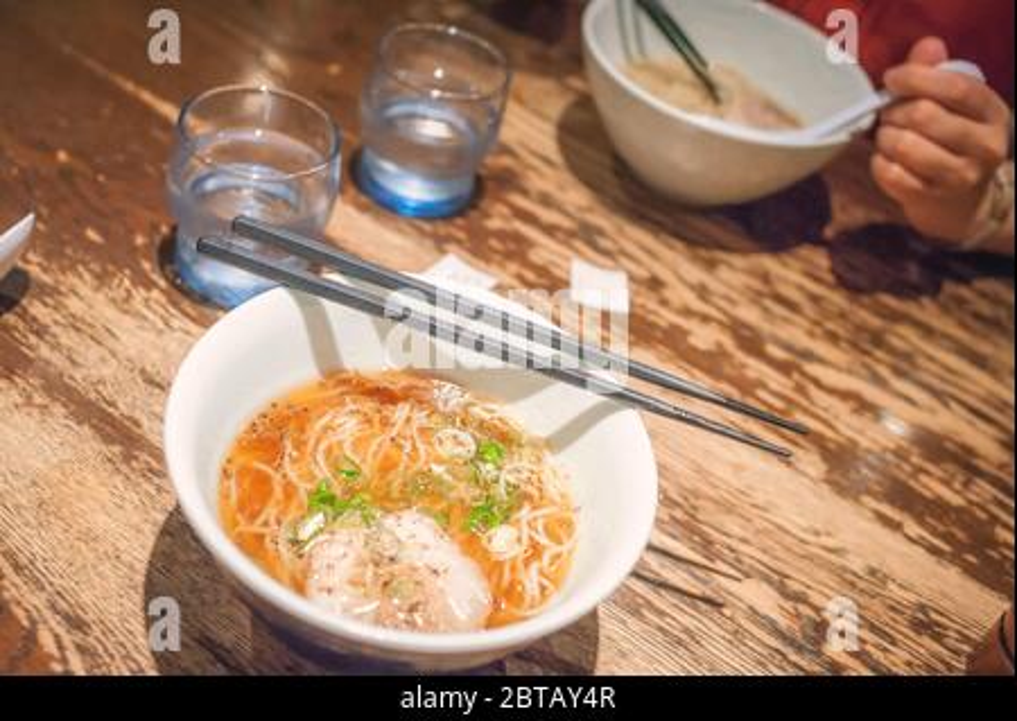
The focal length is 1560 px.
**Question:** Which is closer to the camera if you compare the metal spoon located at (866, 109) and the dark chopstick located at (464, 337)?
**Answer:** dark chopstick

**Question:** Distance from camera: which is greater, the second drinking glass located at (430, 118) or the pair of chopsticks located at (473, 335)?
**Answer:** second drinking glass

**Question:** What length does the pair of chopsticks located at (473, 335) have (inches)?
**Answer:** 8.8

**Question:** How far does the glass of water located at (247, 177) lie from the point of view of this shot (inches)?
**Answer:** 24.6

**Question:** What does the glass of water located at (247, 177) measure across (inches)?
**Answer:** 2.7

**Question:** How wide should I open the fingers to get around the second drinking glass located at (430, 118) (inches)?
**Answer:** 2.5

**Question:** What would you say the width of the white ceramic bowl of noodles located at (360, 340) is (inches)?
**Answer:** 6.7

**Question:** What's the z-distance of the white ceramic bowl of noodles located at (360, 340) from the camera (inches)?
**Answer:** 22.7

